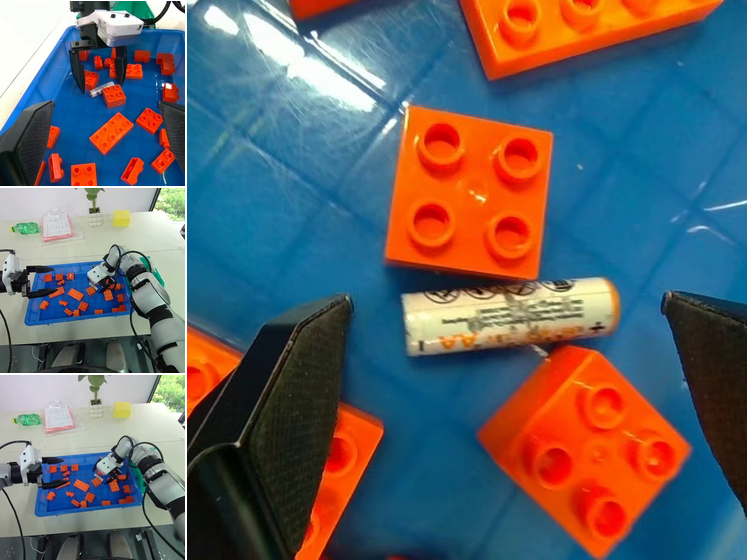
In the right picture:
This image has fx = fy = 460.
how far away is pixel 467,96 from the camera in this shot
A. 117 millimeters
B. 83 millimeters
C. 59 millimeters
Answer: A
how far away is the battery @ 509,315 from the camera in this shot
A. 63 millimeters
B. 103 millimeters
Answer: B
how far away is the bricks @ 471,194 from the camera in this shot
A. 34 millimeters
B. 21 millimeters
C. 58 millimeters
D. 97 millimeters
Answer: D
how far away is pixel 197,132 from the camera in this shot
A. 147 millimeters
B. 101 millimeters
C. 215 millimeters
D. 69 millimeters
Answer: B
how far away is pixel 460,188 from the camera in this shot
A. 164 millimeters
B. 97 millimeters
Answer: B
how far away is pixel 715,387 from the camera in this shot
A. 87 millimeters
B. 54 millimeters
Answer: A
